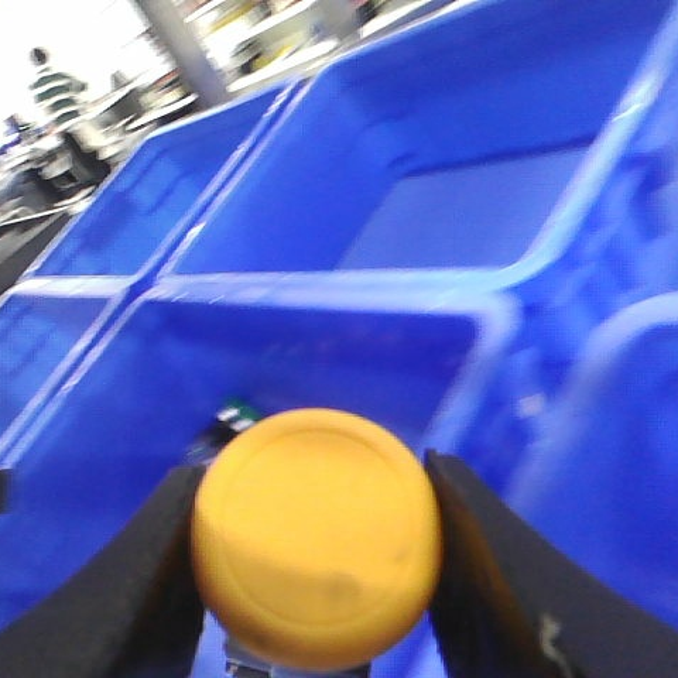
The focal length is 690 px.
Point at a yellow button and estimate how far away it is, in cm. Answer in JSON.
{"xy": [317, 543], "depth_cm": 10.1}
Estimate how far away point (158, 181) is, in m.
1.116
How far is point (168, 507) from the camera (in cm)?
9.6
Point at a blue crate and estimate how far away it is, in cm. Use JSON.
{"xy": [637, 479], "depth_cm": 29.1}
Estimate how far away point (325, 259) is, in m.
0.777
